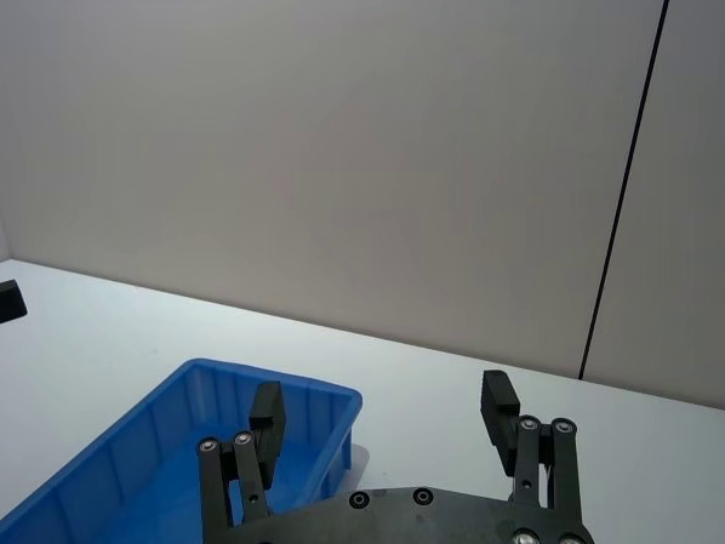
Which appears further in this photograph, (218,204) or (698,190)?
(218,204)

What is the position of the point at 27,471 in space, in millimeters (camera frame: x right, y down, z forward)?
(-298, 178, 427)

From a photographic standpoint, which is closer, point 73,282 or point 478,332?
point 478,332

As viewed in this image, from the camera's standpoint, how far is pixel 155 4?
1.945 feet

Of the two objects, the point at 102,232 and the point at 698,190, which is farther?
the point at 102,232

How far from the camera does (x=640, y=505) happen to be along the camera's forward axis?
0.39m

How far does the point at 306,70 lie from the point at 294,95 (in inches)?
1.27

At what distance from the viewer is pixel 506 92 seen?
1.585 ft

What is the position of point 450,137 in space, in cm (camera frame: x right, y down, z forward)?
(9.6, -14.7, 51.9)

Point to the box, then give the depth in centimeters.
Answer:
(130,468), 38.4 centimeters

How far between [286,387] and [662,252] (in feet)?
1.31

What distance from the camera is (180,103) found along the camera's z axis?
2.071 ft

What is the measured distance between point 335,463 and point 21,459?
0.972ft

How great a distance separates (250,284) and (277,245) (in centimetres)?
8.3

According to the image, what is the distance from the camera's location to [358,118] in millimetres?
549

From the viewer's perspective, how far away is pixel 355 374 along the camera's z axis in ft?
1.85

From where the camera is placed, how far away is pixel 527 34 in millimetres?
458

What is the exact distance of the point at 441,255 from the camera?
57.2 cm
